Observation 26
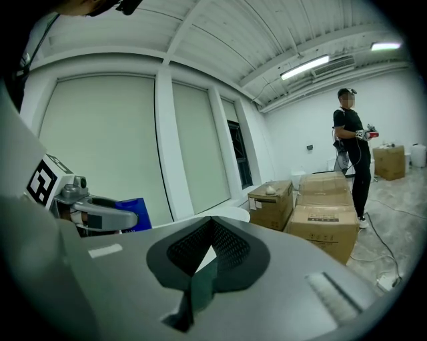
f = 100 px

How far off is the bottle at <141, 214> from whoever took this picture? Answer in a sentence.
I'd estimate 0.5 ft.

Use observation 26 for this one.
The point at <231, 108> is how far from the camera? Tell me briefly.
7.4 ft or so.

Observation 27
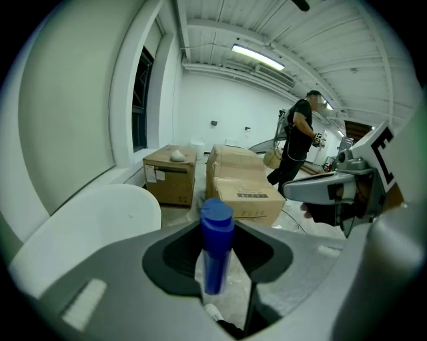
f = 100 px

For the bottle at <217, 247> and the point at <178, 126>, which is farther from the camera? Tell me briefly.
the point at <178, 126>

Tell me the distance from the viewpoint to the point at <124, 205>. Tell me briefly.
Roughly 1.4 ft from the viewpoint.

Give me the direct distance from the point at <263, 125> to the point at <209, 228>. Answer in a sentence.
It's about 12.6 ft.

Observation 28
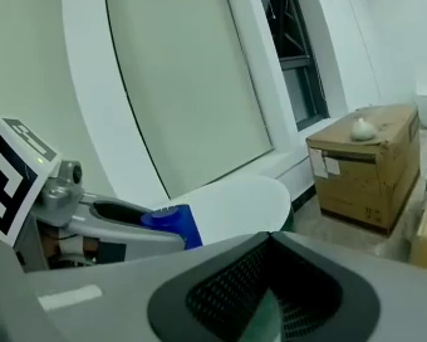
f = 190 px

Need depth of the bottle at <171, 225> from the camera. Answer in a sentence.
It's about 0.6 ft away.

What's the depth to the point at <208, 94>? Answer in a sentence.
The depth is 3.6 ft.

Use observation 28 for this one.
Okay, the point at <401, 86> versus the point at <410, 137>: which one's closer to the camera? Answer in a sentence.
The point at <410, 137> is the nearer one.

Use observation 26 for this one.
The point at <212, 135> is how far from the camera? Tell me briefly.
Maybe 5.5 ft.

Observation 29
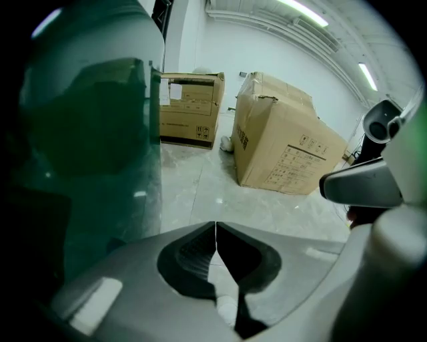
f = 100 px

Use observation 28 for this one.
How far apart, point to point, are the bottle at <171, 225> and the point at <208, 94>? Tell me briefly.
3.5 ft

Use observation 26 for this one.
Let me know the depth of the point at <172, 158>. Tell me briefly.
Close to 3.4 ft.

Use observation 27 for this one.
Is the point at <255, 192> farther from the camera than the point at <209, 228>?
yes

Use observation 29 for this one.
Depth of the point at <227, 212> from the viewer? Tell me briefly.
Looks like 1.4 ft.

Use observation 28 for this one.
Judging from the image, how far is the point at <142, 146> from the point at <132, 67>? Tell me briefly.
Estimated: 1.5 ft.

